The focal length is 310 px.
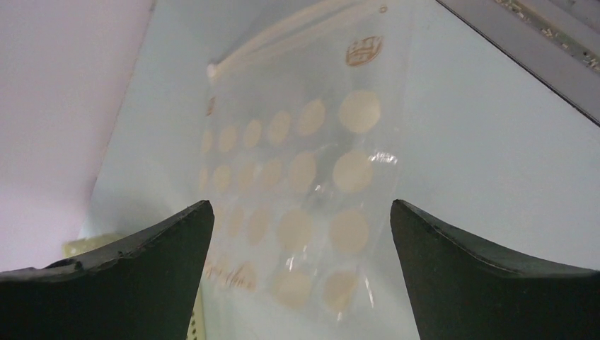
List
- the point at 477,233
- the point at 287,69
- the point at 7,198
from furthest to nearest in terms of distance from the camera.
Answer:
the point at 7,198, the point at 287,69, the point at 477,233

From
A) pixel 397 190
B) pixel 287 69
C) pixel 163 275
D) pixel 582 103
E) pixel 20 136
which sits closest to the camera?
pixel 163 275

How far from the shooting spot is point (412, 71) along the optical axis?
9.91 inches

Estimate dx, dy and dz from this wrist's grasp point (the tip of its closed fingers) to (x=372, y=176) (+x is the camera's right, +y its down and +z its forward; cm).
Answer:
(6.6, -1.3, 13.6)

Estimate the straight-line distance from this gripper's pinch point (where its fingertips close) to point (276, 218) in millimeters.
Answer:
208

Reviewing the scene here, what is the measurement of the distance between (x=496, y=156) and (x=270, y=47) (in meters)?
0.238

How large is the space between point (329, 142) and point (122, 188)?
44.3 cm

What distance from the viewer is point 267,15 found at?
321 mm

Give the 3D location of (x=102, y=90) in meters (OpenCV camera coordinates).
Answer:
(-0.321, -0.130, 0.484)

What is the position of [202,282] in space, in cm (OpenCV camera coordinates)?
(-15.5, 17.1, 46.8)

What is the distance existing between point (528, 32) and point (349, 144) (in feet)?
0.515

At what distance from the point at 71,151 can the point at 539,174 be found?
659 mm

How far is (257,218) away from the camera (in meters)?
0.372

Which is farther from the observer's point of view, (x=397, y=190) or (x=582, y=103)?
(x=397, y=190)

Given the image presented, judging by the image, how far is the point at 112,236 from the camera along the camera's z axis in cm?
59.9

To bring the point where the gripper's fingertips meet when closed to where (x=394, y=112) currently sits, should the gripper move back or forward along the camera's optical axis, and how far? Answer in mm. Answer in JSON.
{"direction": "forward", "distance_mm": 116}

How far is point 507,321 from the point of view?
0.215 ft

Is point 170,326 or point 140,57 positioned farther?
point 140,57

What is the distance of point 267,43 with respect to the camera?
1.071 ft

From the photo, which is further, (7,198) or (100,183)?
(100,183)

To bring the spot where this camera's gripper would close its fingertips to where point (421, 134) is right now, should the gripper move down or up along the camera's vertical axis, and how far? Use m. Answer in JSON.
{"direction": "up", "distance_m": 0.048}

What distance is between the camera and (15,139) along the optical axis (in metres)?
0.452

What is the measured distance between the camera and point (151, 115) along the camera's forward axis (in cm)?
46.9

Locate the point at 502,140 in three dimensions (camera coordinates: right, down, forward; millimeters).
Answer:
(149, -23, 225)

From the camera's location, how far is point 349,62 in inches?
11.03

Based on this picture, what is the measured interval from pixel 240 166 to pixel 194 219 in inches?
10.16

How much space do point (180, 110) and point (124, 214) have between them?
0.274m
